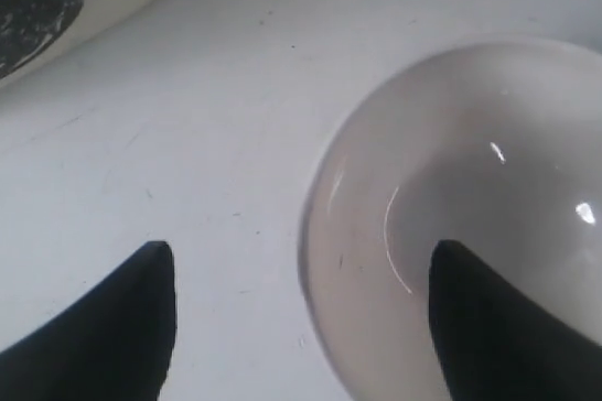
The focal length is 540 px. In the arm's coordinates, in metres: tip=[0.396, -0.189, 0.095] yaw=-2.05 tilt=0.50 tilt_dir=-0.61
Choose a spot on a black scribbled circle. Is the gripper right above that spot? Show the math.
Black scribbled circle: pixel (9, 11)
Spot straight below the gripper: (286, 252)
Offset right in the picture ≈ -0.071 m
Offset up in the picture ≈ 0.062 m
Picture right, in the arm's axes = (cos(yaw), sin(yaw)) = (cos(-2.05), sin(-2.05)) = (-0.461, -0.887)
Picture up, in the arm's axes = (-sin(yaw), cos(yaw)) = (0.887, -0.461)
Move = offset right · picture right + offset up · picture up = -0.071 · (-0.461, -0.887) + 0.062 · (0.887, -0.461) = (0.088, 0.034) m
New position = tip + move = (0.396, -0.189) + (0.088, 0.034) = (0.484, -0.155) m
Distance to move = √(0.088² + 0.034²) = 0.094 m
Lined up (within 0.02 m)? 0.094 ≥ 0.02, so no
